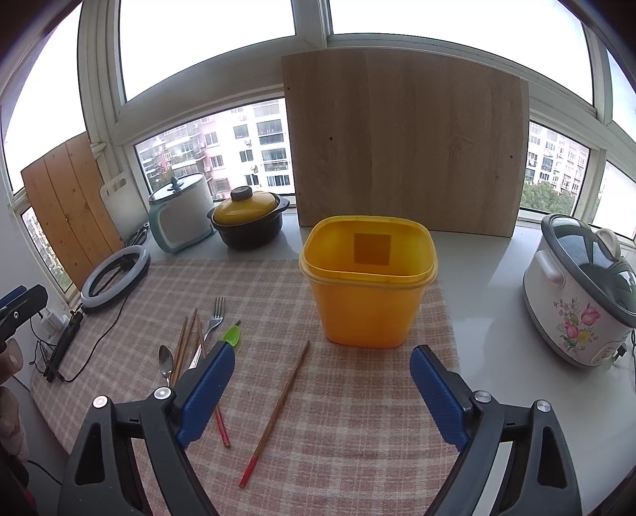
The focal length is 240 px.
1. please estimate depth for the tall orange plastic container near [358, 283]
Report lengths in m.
0.225 m.
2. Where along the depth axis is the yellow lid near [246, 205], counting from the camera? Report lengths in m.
0.489 m.
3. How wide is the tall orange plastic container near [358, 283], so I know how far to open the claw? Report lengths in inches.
4.6 in.
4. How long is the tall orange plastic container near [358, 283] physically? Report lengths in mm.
171 mm.
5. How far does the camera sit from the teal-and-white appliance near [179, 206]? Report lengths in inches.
19.8 in.
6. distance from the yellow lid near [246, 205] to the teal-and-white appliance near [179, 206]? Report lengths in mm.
183 mm.
